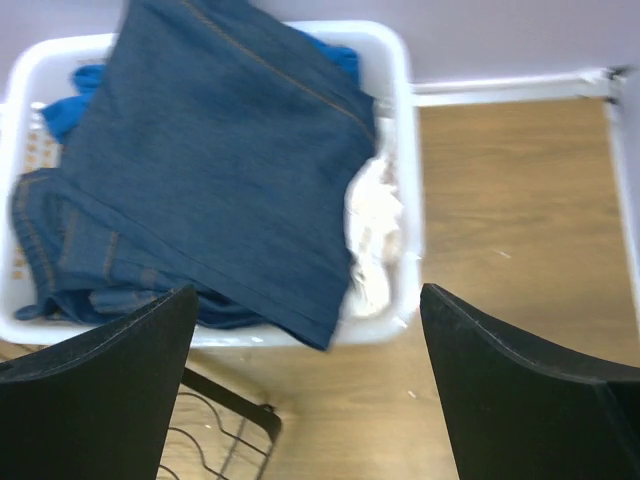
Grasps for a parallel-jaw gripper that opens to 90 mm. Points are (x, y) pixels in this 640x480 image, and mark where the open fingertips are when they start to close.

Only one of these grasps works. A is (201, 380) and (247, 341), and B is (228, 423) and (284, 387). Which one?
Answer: B

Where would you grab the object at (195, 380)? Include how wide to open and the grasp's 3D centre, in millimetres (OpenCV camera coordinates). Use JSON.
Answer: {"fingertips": [[232, 416], [239, 376]], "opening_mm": 37, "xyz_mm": [-84, 150, 380]}

